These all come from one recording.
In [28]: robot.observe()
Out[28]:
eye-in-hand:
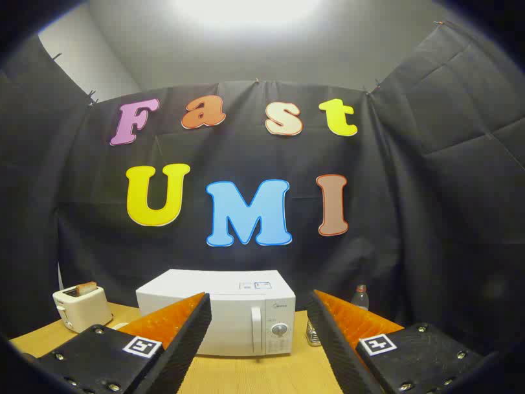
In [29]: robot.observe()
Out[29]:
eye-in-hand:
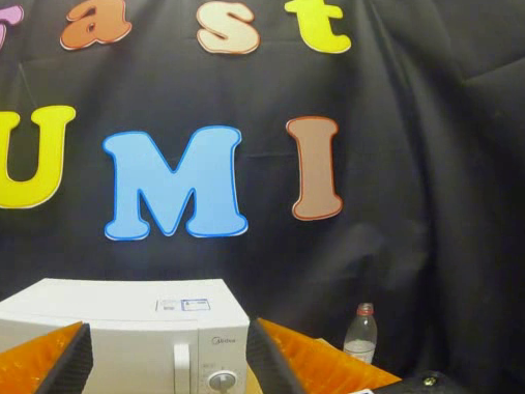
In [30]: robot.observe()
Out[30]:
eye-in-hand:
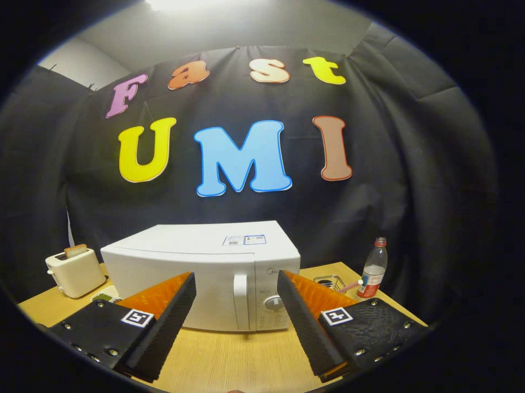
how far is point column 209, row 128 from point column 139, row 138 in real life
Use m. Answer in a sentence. From point column 139, row 138 to point column 209, row 128 it is 0.327m.
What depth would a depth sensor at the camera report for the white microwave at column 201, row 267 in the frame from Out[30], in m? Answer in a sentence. In camera coordinates, the white microwave at column 201, row 267 in the frame from Out[30] has a depth of 0.239m.
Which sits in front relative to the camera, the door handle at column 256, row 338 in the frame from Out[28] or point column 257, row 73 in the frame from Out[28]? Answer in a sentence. When the door handle at column 256, row 338 in the frame from Out[28] and point column 257, row 73 in the frame from Out[28] are compared by distance to the camera, the closer is the door handle at column 256, row 338 in the frame from Out[28].
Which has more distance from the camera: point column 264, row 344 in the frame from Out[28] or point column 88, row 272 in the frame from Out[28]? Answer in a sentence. Ranking point column 88, row 272 in the frame from Out[28] and point column 264, row 344 in the frame from Out[28] by depth, the farther comes out as point column 88, row 272 in the frame from Out[28].
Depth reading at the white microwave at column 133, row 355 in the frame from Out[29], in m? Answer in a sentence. From the lens, the white microwave at column 133, row 355 in the frame from Out[29] is about 0.376m away.
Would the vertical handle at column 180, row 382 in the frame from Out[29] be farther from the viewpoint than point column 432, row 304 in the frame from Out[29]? No
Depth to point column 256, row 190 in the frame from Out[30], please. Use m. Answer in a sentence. Point column 256, row 190 in the frame from Out[30] appears at a camera distance of 0.618m.
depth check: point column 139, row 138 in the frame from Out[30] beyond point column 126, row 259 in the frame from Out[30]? Yes
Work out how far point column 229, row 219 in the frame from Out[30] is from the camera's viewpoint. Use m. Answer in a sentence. Point column 229, row 219 in the frame from Out[30] lies at roughly 0.618m from the camera.
